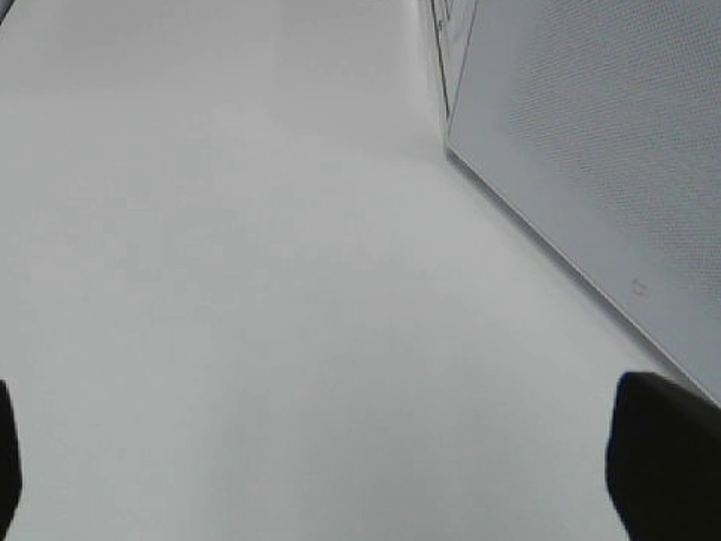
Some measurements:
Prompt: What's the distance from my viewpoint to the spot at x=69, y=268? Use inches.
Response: 18.0 in

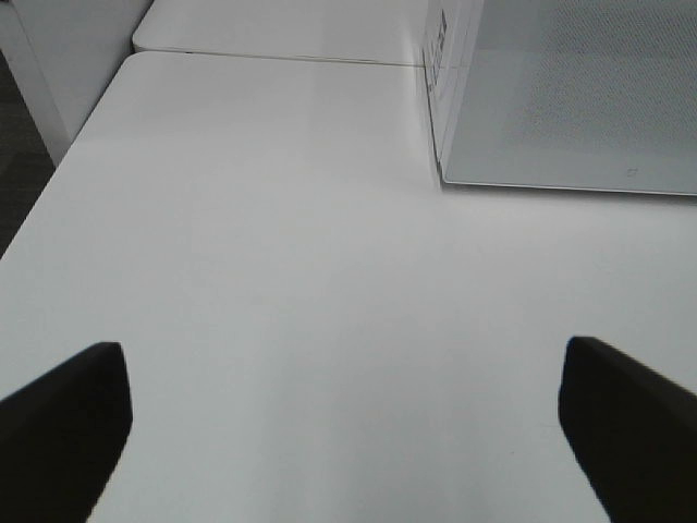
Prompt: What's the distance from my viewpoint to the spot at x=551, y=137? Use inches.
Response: 18.8 in

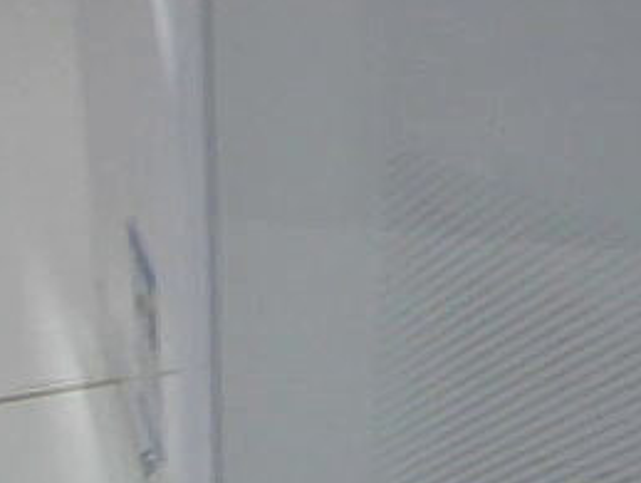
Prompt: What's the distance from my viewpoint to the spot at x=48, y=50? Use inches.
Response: 32.0 in

